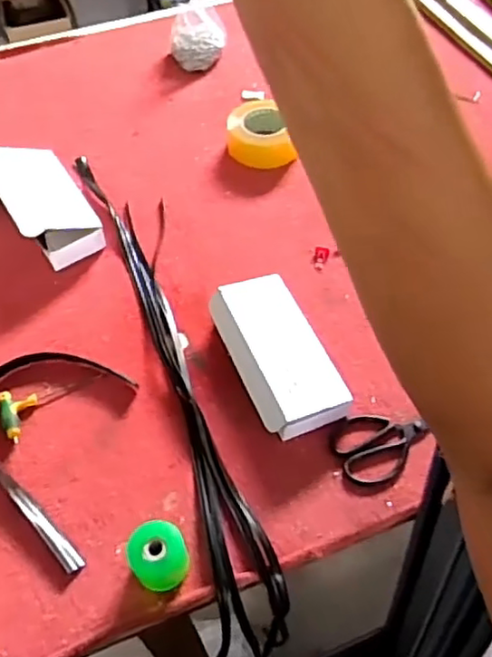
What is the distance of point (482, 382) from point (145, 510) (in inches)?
22.17

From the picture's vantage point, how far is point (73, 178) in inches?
42.33

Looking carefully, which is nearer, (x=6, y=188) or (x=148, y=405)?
(x=148, y=405)

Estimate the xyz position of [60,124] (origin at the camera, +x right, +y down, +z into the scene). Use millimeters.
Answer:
(-355, -390, 1219)

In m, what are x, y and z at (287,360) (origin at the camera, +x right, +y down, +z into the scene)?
(0.053, 0.040, 0.806)

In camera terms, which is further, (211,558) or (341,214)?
(211,558)

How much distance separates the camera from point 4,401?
829 mm

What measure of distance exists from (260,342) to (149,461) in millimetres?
201

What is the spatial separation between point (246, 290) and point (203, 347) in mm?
100

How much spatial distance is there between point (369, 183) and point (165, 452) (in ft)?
2.032

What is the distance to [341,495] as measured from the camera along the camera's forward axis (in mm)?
751

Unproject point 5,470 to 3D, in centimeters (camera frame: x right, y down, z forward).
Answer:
(-28.9, 17.1, 78.0)

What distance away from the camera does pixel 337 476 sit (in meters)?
0.765

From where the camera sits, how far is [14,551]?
726 millimetres

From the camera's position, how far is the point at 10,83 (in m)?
1.300

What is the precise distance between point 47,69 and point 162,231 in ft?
1.818

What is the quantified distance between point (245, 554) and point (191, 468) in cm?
12.4

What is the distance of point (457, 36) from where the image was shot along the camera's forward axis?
1.296 meters

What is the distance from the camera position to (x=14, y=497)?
759mm

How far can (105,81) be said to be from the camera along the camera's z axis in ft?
4.155

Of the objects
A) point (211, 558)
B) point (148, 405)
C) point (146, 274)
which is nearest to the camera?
point (211, 558)

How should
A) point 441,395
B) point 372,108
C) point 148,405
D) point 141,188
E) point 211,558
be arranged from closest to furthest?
point 372,108 < point 441,395 < point 211,558 < point 148,405 < point 141,188

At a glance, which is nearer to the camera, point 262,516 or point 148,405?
point 262,516
